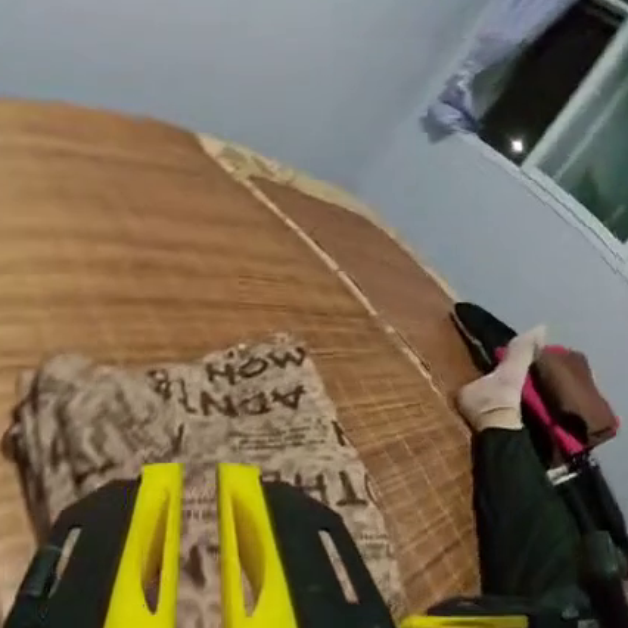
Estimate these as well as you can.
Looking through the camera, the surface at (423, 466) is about 71.9 cm away.
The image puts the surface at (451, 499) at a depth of 70.5 cm.
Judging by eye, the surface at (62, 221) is 68.6 cm from the camera.
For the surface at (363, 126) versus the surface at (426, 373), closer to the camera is the surface at (426, 373).
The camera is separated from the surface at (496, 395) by 98.4 cm.
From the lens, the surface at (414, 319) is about 130.7 cm away.
